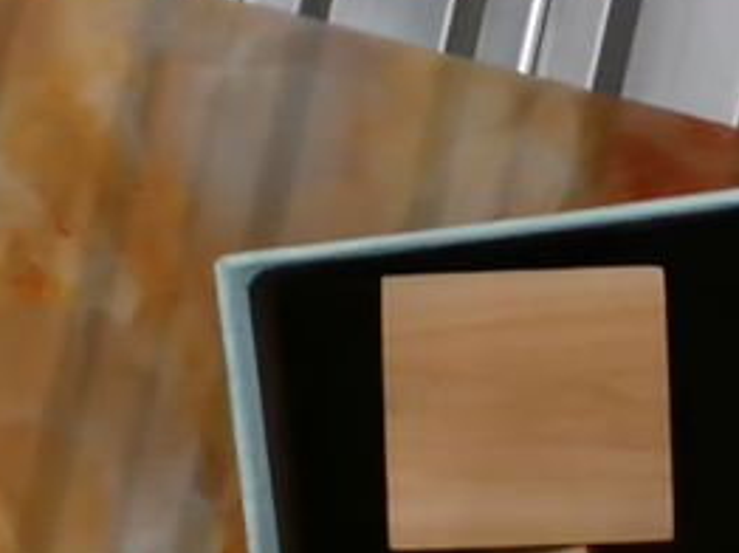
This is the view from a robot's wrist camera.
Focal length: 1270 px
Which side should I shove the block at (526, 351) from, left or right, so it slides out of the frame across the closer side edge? left
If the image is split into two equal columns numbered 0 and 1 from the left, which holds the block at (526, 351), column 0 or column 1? column 1
